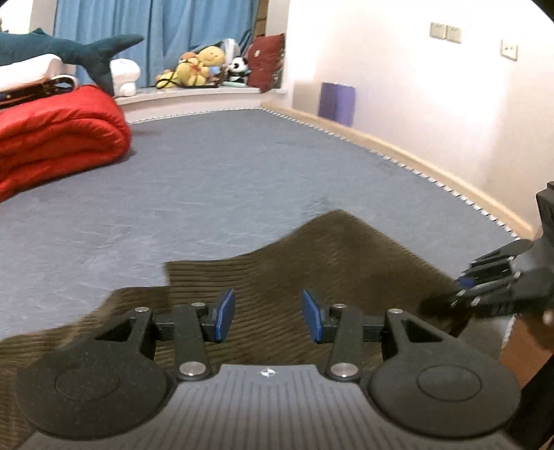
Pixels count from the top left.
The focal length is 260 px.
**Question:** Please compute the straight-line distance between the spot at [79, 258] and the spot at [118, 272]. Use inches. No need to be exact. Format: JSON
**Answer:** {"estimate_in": 4}

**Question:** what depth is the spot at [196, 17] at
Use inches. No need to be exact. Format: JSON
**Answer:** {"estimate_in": 56}

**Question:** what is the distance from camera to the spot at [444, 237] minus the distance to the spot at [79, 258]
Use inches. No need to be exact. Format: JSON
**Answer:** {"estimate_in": 5}

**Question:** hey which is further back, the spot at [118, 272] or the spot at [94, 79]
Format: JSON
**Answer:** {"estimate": "spot at [94, 79]"}

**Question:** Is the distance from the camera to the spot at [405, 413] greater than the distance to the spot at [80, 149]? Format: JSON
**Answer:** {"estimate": false}

